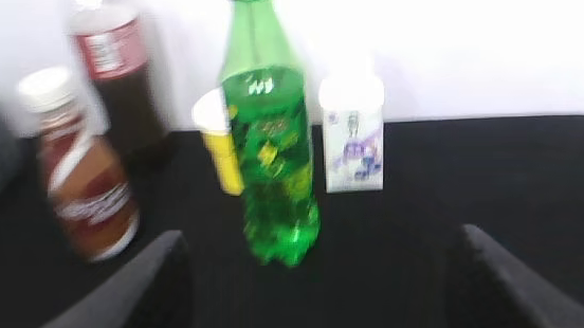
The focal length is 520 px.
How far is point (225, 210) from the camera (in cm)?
47.5
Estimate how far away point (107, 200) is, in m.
0.406
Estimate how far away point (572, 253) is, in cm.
39.9
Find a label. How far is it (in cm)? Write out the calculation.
Location: (115, 53)
Endpoints: (83, 60), (142, 44)
Size in pixels = √((142 - 83)² + (60 - 44)²) = 61 px
Physical size ≈ 5.4 cm
Depth = focal length · physical size / size in pixels = 520 · 5.4 / 61 = 46.0 cm
